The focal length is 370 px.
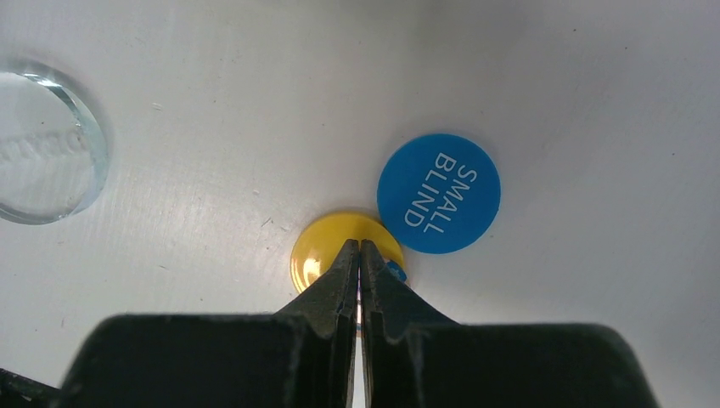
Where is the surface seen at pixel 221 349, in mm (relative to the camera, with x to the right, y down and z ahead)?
(-12, 13, 32)

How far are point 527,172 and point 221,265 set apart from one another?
0.459 feet

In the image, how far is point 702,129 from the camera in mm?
142

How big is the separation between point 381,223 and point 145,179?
104 millimetres

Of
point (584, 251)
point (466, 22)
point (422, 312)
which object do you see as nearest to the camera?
point (422, 312)

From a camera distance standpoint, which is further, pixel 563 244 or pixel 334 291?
pixel 563 244

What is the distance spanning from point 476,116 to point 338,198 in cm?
6.5

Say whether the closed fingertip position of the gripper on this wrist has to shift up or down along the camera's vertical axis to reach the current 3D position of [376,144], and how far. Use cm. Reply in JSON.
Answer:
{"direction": "up", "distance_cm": 4.1}

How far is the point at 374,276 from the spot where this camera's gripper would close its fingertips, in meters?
0.05

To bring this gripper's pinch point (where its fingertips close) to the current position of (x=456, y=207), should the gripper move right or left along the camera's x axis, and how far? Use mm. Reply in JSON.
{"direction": "right", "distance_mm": 40}

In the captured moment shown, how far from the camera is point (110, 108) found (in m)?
0.15

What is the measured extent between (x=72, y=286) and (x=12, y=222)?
1.48 inches

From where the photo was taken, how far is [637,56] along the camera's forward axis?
137mm

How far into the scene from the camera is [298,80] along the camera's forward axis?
0.475 feet

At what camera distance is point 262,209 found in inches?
6.27

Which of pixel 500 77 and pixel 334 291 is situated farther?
pixel 500 77

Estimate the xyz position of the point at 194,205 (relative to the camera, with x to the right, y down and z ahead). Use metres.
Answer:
(-0.074, 0.000, 0.160)

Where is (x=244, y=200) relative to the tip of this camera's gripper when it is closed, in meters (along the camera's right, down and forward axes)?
(-0.050, -0.019, 0.009)

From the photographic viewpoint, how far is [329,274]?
0.10 metres

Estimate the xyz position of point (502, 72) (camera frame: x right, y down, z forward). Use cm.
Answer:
(5.4, -5.1, 14.0)

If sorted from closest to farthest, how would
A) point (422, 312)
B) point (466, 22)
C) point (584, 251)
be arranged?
1. point (422, 312)
2. point (466, 22)
3. point (584, 251)

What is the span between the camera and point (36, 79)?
0.15 m

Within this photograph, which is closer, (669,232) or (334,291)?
(334,291)

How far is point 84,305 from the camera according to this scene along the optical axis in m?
0.18

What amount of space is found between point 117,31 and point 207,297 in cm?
11.8

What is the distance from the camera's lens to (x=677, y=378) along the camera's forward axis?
171 mm
